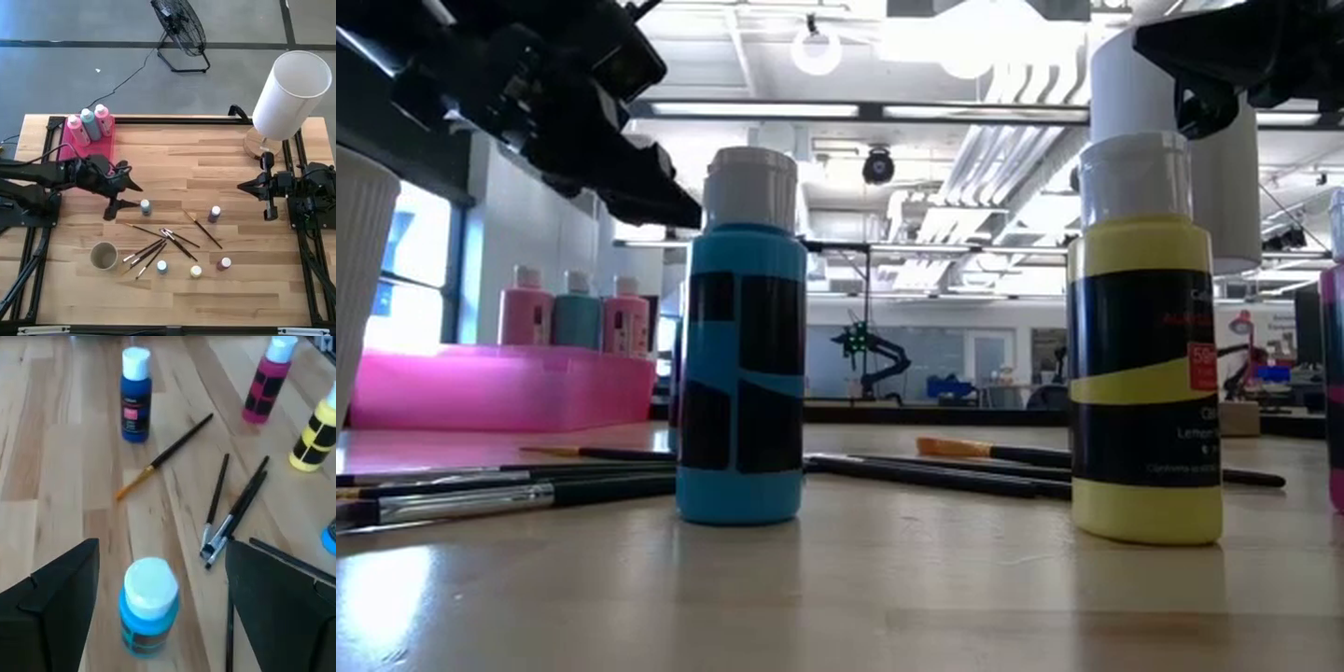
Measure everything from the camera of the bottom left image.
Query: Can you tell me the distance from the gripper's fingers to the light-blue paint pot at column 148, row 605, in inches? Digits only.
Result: 1.7
